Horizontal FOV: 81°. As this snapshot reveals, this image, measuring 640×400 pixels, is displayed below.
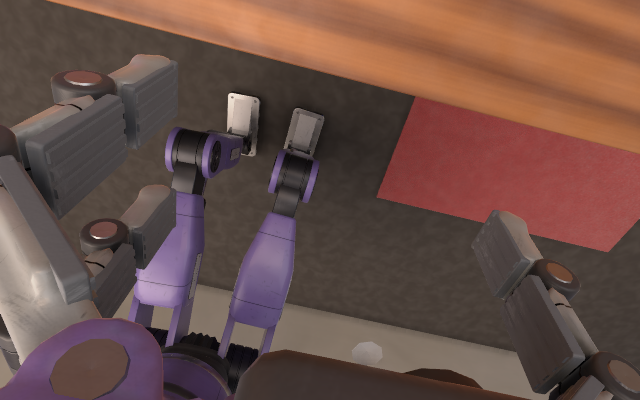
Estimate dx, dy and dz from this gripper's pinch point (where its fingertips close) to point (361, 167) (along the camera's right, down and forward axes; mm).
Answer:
(136, -108, 1127)

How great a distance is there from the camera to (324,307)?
5.600 ft

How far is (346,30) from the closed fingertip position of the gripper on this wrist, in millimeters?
227

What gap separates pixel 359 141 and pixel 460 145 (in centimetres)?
32.2

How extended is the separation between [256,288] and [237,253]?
870 mm

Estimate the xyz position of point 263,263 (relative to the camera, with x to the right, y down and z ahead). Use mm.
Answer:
(-109, 122, 721)

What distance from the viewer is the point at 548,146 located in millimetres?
1177

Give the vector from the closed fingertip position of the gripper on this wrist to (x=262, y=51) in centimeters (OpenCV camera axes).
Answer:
(-5.8, -13.3, 18.9)

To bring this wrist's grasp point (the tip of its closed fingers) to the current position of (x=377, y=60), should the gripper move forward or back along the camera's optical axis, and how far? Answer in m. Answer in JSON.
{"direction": "forward", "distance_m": 0.186}

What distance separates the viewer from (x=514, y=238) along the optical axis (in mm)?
138

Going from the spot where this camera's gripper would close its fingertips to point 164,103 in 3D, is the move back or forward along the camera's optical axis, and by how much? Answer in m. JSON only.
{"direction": "back", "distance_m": 0.029}

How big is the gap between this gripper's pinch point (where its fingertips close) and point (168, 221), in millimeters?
71

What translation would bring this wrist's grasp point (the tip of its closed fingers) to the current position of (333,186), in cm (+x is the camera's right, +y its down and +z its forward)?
(4.2, -4.4, 117.9)

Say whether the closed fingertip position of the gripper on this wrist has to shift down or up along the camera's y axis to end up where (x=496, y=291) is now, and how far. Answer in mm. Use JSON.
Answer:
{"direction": "down", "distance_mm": 37}

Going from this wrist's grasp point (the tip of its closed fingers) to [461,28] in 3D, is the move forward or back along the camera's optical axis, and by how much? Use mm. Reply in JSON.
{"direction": "forward", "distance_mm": 166}

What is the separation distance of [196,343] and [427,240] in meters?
0.974

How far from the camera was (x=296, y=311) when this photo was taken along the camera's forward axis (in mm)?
1682

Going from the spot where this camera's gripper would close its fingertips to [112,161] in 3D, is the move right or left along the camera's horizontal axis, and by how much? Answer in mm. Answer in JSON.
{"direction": "left", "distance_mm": 62}

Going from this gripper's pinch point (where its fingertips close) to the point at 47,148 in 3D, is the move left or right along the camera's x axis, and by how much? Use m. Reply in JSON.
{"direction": "left", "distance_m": 0.061}

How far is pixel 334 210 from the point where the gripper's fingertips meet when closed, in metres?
1.240
